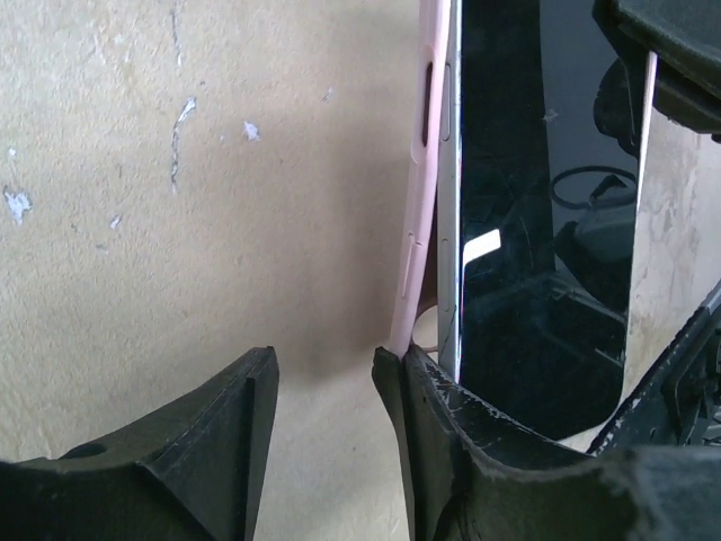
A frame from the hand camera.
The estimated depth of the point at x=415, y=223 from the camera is 13.2 cm.
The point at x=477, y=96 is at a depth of 12.5 cm.
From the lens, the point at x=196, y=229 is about 15.0 cm away.
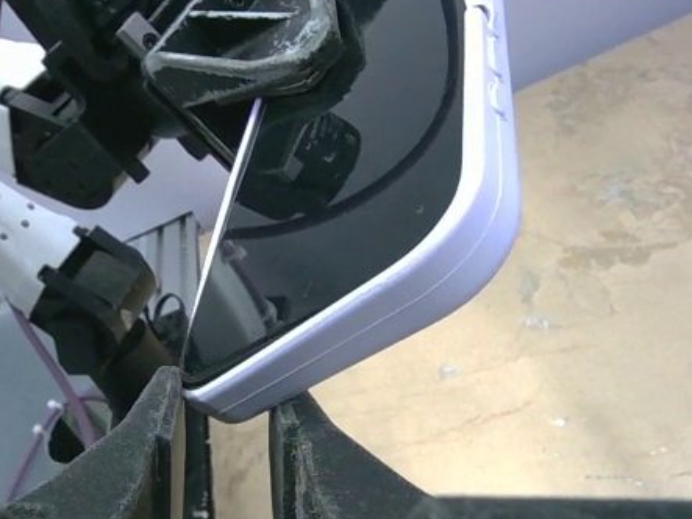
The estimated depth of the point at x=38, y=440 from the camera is 54.7 cm.
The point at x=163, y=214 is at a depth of 78.7 cm.
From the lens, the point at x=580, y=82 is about 72.1 cm away.
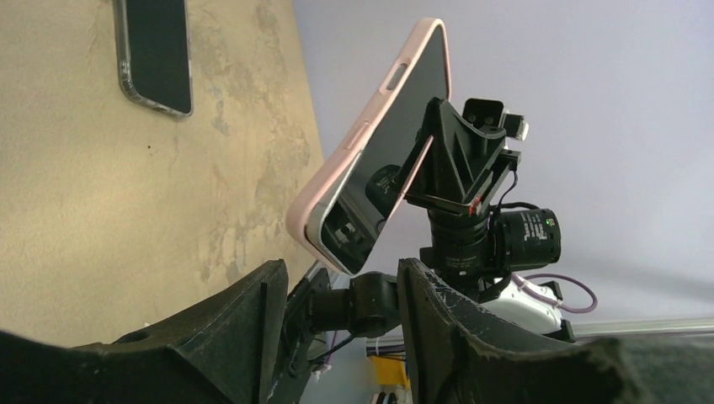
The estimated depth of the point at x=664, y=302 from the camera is 73.3 cm.
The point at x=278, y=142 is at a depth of 55.4 cm.
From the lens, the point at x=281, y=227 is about 52.9 cm away.
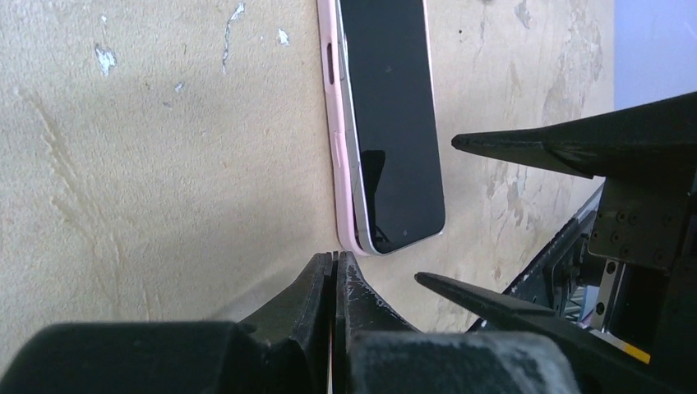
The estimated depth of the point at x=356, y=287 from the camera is 10.0 cm.
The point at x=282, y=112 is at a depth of 15.9 cm.
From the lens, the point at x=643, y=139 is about 11.9 cm away.
